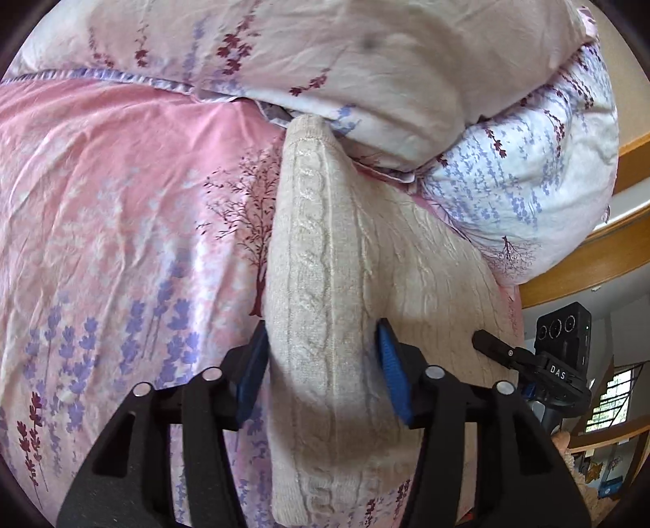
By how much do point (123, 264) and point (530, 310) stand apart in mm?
2070

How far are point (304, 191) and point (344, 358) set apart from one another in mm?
84

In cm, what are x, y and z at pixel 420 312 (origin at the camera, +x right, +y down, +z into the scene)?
(6.4, 3.2, 15.5)

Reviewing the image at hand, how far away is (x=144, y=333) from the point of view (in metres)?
0.09

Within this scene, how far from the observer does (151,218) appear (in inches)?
4.33

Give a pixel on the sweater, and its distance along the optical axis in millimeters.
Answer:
(321, 284), 107 millimeters

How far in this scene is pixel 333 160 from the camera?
140 mm

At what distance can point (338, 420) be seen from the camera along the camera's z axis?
88mm

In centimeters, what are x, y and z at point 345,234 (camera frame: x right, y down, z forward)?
(1.0, -1.5, 12.0)

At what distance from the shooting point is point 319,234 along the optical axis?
0.12 meters

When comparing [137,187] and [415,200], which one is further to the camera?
[415,200]

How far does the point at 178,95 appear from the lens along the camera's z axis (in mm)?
131

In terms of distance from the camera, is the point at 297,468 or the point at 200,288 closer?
the point at 297,468

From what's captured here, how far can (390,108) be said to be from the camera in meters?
0.15

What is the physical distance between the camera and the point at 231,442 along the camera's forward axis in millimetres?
95

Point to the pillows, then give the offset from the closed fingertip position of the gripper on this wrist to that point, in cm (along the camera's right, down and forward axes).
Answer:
(406,61), offset (5.3, -16.3, -1.9)

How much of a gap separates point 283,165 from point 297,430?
0.464ft

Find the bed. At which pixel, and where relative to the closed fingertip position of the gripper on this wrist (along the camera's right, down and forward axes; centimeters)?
[122, 203], offset (-11.0, -6.8, -3.0)

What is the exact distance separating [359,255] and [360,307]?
2.6cm

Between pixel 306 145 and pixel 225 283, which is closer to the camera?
pixel 225 283
